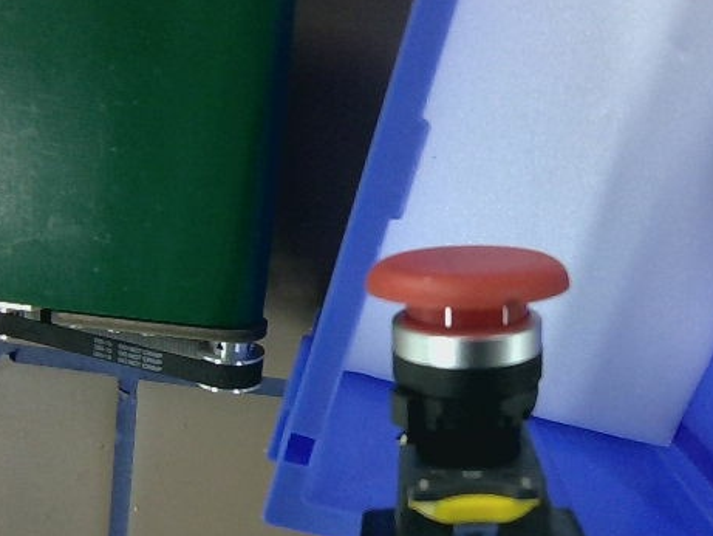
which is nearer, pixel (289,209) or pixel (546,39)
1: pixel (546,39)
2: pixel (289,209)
1
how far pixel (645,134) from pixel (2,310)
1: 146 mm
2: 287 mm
2
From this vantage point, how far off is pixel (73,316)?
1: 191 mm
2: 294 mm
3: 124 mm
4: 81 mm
2
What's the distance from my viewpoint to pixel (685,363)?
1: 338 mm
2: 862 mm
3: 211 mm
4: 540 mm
1
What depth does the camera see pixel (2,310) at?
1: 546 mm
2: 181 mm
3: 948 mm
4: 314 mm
4
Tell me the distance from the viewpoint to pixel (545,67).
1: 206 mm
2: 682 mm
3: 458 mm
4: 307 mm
4
